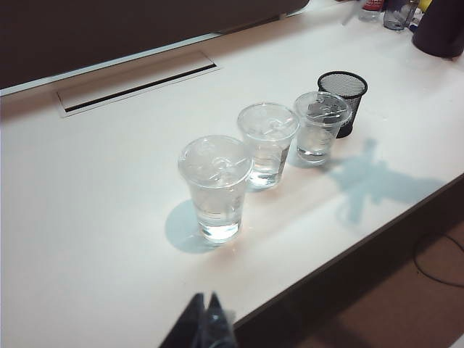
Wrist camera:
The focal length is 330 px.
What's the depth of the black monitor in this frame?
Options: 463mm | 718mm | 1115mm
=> 718mm
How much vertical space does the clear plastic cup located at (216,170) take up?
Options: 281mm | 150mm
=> 150mm
